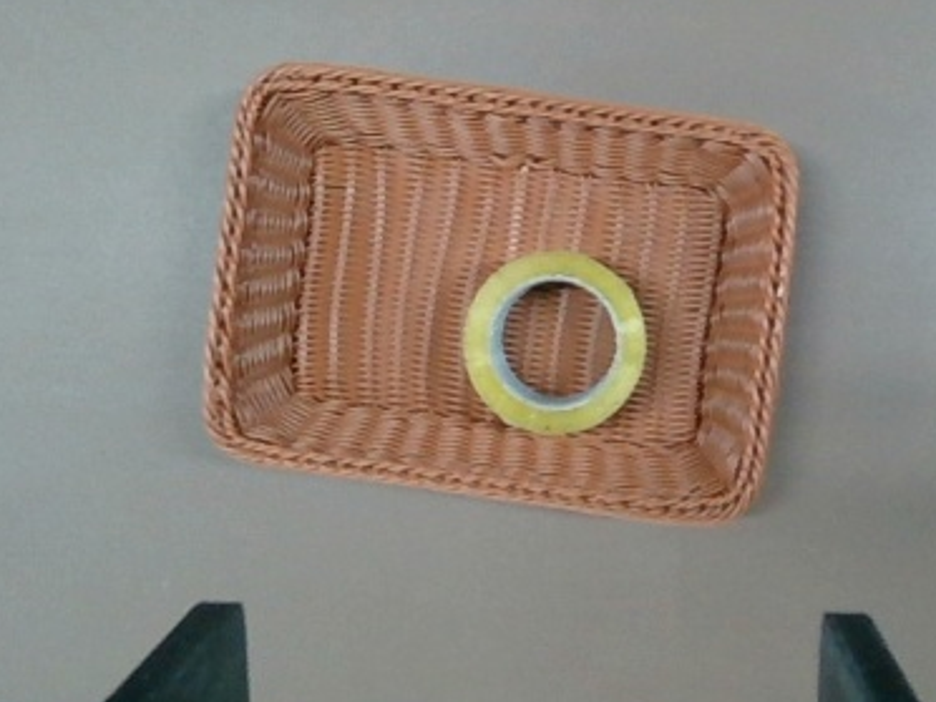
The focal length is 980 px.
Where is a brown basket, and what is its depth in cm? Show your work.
Position in the image: (383, 192)
Endpoints: (220, 255), (780, 333)
Span in the image = √((780 − 220)² + (333 − 255)²) = 565 px
Actual span ≈ 34.2 cm
Distance = focal length × actual span ÷ span in the image = 980 × 34.2 ÷ 565 = 59.3 cm
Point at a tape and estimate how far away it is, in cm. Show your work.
Position in the image: (519, 406)
Endpoints: (554, 252), (554, 434)
Span in the image = 434 − 252 = 182 px
Actual span ≈ 11.3 cm
Distance = focal length × actual span ÷ span in the image = 980 × 11.3 ÷ 182 = 60.8 cm
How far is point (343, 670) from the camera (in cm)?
65.1
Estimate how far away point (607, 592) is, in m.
0.653
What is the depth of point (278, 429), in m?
0.609
